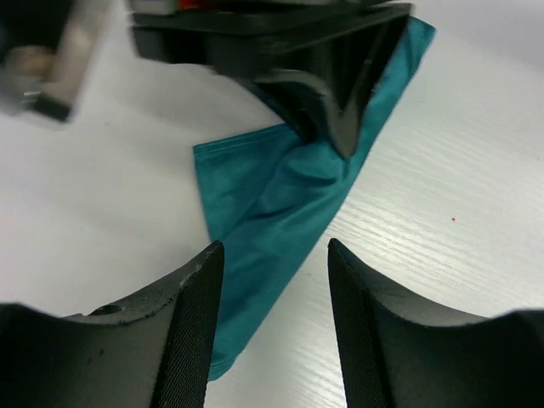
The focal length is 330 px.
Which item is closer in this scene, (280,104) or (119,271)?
(280,104)

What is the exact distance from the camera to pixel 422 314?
0.073 meters

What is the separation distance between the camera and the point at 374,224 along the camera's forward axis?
0.677 ft

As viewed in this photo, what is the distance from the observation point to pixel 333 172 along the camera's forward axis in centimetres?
18.5

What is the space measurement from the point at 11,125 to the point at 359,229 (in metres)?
0.229

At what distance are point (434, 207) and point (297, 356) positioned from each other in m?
0.124

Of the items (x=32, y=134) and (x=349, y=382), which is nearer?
(x=349, y=382)

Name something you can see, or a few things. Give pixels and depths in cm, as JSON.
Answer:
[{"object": "napkin", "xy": [272, 213], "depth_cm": 18.5}]

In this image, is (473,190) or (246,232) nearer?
(246,232)

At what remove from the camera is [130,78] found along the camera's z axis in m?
0.215

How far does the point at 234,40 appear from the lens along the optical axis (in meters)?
0.087

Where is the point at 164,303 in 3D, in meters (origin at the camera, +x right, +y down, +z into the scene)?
(-0.028, 0.024, 0.083)

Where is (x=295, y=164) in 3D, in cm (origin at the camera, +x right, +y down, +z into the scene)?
(1.0, -2.3, 18.6)

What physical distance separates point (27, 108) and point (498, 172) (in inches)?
9.58

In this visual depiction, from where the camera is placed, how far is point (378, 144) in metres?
0.214

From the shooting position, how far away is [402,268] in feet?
0.667

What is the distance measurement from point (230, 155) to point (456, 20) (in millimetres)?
182

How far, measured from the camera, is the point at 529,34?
0.228 metres
